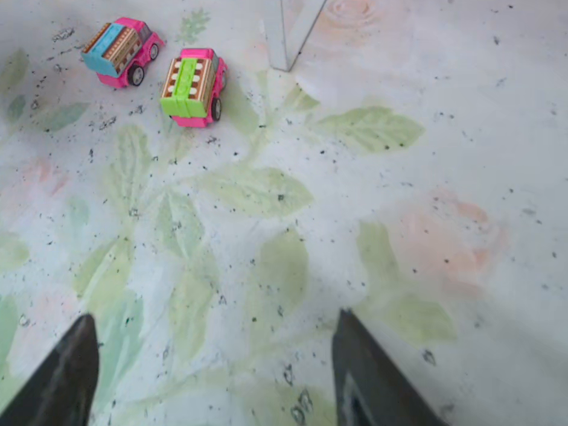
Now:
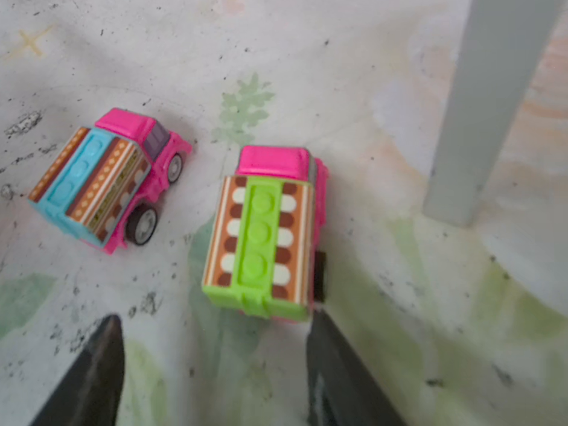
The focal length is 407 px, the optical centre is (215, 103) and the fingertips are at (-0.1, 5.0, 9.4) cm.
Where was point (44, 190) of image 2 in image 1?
[90, 48]
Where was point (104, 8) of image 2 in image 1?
out of view
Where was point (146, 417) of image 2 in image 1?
[137, 147]
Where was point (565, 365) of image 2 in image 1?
[313, 116]
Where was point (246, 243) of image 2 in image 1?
[179, 81]
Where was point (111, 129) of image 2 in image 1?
[122, 24]
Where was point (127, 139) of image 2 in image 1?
[131, 27]
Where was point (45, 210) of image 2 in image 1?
[92, 55]
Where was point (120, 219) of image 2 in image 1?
[125, 67]
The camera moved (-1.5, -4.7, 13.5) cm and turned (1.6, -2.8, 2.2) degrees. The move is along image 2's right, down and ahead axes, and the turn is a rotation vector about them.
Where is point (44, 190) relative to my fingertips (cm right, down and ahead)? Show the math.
Same point in image 1: (90, 48)
Lens distortion: small, but non-square pixels can throw off triangulation
Depth by eye ≈ 12.3 cm
Right of the camera = (x − centre x) × depth ÷ focal length = (44 − 215) × 12.3 ÷ 407 = -5.2 cm
Down from the camera = (y − centre y) × depth ÷ focal length = (190 − 103) × 12.3 ÷ 407 = 2.6 cm
From the fingertips = (right, down, depth) − fingertips = (-5.2, 2.6, 12.3) − (-0.1, 5.0, 9.4) = (-5.1, -2.4, 2.9) cm
Between the fingers? no
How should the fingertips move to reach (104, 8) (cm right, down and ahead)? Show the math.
Same point in image 1: out of view, so can't triangulate
Depth by eye ≈ 23.4 cm
Right of the camera ≈ -6.4 cm
Down from the camera ≈ -5.1 cm
From the fingertips = (right, down, depth) − fingertips = (-6.4, -5.1, 23.4) − (-0.1, 5.0, 9.4) = (-6.3, -10.1, 14.0) cm
Between the fingers? no
